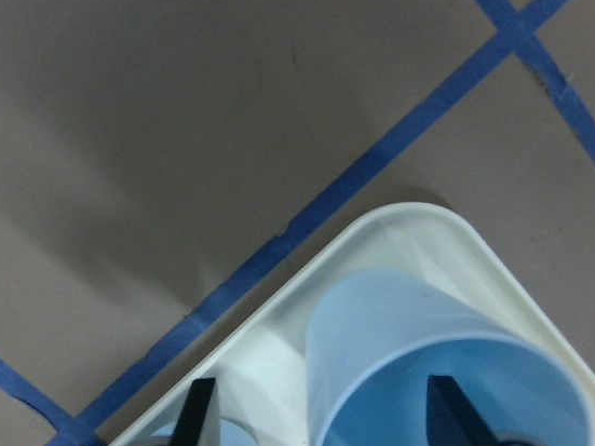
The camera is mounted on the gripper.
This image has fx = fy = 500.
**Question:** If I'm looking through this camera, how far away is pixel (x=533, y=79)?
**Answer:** 8 inches

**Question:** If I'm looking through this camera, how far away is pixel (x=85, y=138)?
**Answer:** 7 inches

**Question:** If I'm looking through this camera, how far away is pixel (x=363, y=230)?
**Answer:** 8 inches

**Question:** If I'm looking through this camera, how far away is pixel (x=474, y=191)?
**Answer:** 8 inches

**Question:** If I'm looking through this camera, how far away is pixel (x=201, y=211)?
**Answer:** 8 inches

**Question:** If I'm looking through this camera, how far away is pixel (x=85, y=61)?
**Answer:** 7 inches

